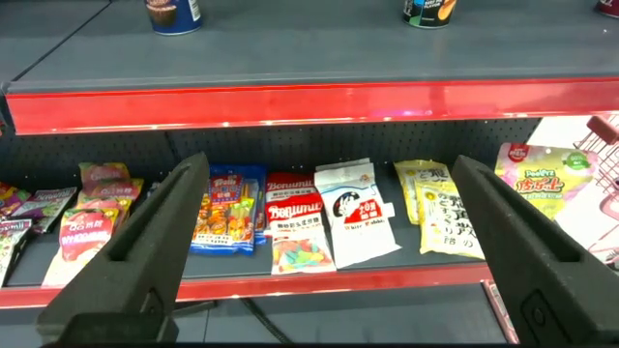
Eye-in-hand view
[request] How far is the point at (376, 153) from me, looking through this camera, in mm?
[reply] About 795 millimetres
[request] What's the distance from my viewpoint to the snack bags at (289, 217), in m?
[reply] About 0.658 metres
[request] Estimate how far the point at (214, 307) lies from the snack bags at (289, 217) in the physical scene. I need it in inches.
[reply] About 20.0 inches
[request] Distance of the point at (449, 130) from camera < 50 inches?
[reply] Yes
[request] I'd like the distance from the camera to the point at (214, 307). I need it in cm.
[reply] About 96.8 centimetres
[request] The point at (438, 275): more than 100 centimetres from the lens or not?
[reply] No
